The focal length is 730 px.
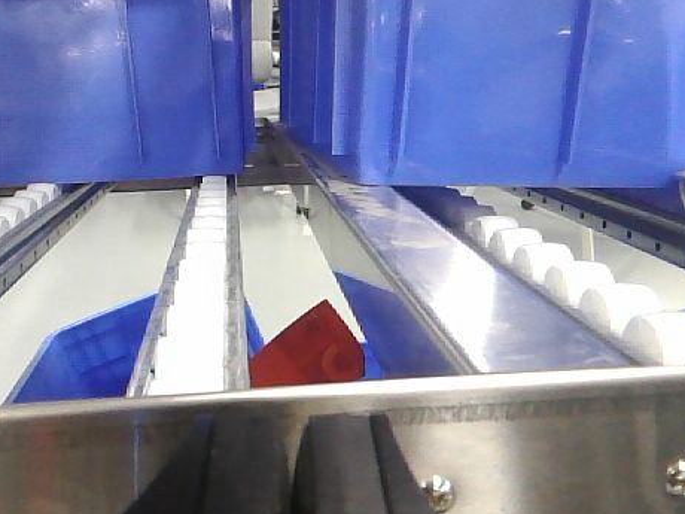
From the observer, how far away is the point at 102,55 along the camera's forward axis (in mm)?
587

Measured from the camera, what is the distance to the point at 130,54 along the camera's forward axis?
1.942ft

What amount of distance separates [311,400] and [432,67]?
307 millimetres

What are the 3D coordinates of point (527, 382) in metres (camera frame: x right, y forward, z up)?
(0.040, 0.167, -0.028)

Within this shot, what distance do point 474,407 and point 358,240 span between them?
0.186 metres

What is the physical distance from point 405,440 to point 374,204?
235mm

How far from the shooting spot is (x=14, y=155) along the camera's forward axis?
1.974 feet

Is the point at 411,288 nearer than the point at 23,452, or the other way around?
the point at 23,452

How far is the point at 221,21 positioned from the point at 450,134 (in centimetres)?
25.9

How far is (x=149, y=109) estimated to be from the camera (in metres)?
0.611

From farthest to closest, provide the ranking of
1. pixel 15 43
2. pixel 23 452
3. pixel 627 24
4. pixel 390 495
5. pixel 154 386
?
pixel 15 43 → pixel 627 24 → pixel 154 386 → pixel 23 452 → pixel 390 495

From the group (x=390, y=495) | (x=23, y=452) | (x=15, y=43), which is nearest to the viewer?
(x=390, y=495)

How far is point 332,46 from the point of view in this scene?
51.2 centimetres

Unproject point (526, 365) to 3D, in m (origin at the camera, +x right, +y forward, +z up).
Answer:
(0.050, 0.206, -0.030)

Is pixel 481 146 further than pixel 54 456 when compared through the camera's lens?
Yes

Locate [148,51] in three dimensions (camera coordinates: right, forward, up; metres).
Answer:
(-0.160, 0.594, 0.170)

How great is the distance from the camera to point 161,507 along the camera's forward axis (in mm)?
80

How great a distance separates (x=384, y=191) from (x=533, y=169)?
97mm

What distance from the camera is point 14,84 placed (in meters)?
0.582

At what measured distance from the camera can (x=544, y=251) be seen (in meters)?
0.359

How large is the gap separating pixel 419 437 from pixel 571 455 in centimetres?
3.4

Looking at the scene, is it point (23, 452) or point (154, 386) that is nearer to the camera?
point (23, 452)

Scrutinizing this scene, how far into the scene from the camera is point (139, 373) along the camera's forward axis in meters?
0.225
